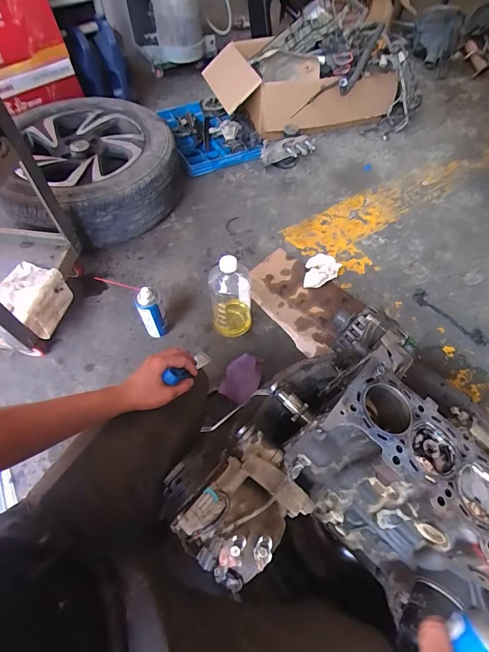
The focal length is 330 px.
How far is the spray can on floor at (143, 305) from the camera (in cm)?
91.5
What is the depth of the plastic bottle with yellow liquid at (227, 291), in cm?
88.4
